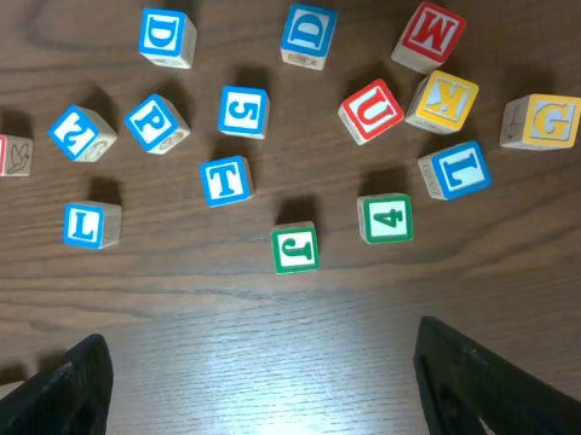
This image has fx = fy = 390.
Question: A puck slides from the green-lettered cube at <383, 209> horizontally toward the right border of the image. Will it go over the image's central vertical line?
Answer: No

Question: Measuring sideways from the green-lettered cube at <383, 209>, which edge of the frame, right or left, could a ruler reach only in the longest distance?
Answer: Left

